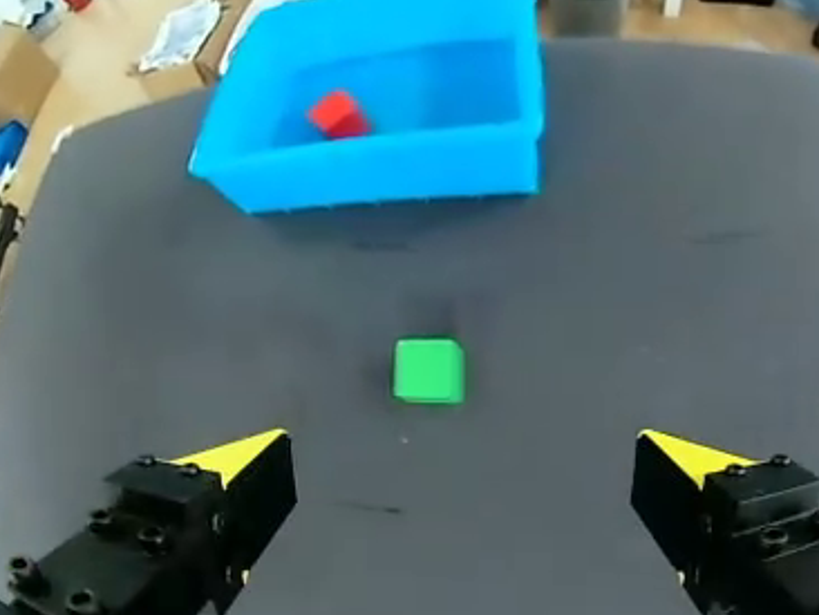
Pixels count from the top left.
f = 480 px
greater camera distance (the green cube seen at (428, 361), the blue plastic box)	the blue plastic box
gripper opening for the green cube seen at (428, 361)	34 millimeters
